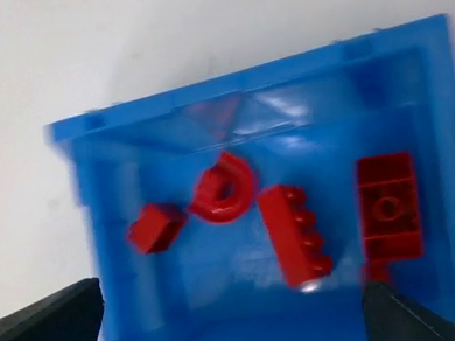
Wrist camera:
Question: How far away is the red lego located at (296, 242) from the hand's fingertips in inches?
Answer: 5.5

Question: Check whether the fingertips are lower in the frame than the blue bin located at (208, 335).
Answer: no

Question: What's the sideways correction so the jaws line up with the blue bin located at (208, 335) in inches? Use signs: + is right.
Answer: -0.8

